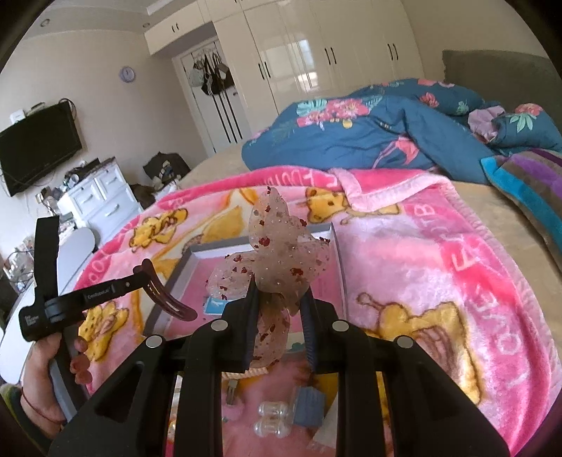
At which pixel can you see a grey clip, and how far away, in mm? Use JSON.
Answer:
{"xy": [309, 407], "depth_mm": 151}

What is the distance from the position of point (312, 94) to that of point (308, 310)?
8.755 feet

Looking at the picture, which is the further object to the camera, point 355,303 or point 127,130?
point 127,130

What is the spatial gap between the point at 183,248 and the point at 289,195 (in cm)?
29.8

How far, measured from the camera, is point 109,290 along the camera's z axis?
146mm

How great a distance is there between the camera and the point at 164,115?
7.499ft

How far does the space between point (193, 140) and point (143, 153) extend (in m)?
1.148

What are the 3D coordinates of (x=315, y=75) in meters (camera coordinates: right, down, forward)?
(0.419, -1.802, 2.004)

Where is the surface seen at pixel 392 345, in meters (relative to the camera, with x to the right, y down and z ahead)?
(0.043, 0.043, 0.065)

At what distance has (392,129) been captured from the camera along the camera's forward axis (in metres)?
0.476

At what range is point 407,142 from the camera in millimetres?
483

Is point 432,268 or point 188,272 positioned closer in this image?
point 432,268

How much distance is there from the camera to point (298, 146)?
0.560 metres

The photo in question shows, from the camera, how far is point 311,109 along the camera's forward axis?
23.31 inches

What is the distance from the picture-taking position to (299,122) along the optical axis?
1.922ft

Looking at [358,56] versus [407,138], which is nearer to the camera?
[407,138]

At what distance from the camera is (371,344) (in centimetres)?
6.7

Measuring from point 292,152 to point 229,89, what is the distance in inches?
115.51

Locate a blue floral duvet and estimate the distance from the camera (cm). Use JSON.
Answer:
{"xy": [368, 133], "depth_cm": 49.9}
